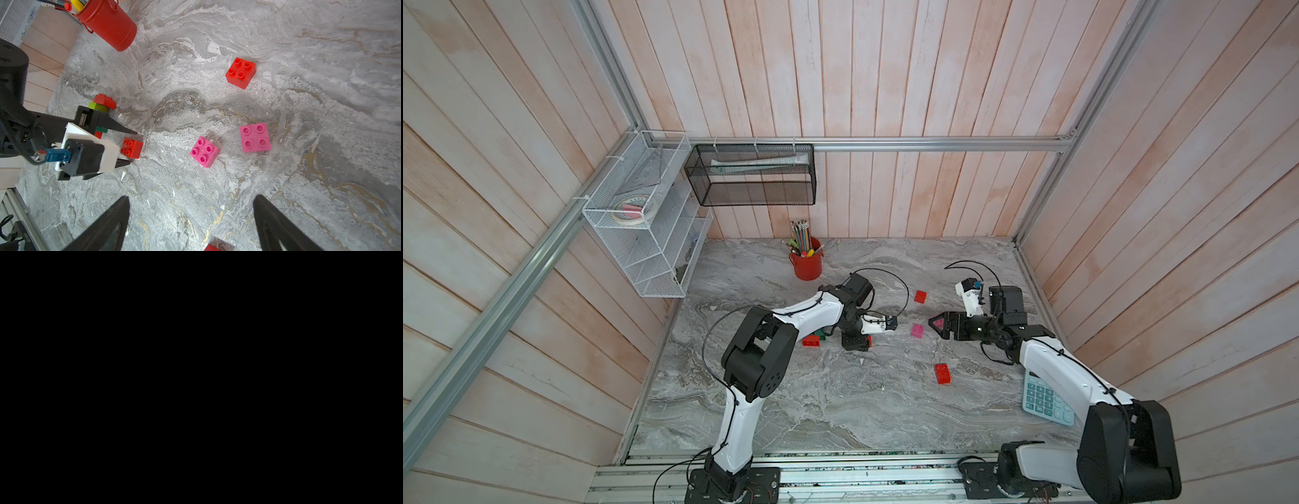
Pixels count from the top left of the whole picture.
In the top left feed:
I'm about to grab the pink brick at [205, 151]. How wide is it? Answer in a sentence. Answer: The width of the pink brick at [205, 151] is 0.036m.
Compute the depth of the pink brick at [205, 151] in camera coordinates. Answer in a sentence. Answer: Measured from the camera, the pink brick at [205, 151] is 0.204m away.
